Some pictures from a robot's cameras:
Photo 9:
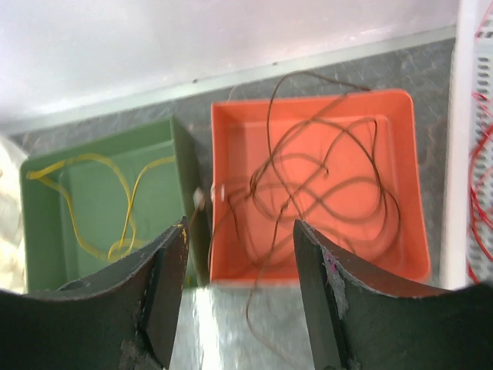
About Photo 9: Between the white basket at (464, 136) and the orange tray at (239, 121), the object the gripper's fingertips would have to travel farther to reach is the orange tray.
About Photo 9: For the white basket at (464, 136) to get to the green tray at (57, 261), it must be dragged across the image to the left.
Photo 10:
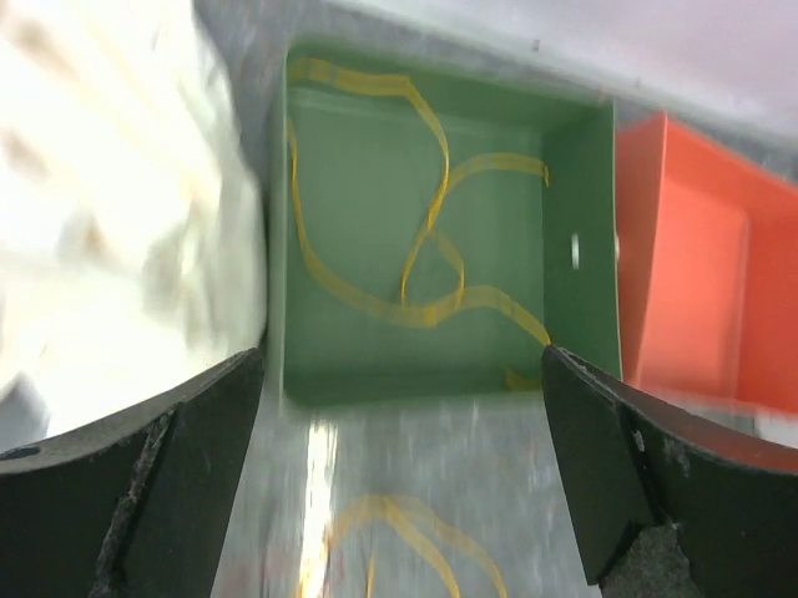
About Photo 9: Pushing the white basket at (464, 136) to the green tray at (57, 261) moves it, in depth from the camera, farther
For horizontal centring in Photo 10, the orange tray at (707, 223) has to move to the left.
